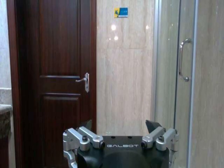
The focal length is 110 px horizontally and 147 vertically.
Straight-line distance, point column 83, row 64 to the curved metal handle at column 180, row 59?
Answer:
approximately 85.0 centimetres
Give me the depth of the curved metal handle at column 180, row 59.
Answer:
approximately 58.2 centimetres
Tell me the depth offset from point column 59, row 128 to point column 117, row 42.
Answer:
approximately -17.1 centimetres
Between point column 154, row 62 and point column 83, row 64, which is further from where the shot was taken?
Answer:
point column 83, row 64
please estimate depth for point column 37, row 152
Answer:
approximately 120.8 centimetres
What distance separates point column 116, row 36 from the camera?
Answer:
approximately 101.0 centimetres
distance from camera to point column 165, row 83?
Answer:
approximately 93.7 centimetres
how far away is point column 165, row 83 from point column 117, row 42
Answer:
approximately 48.5 centimetres
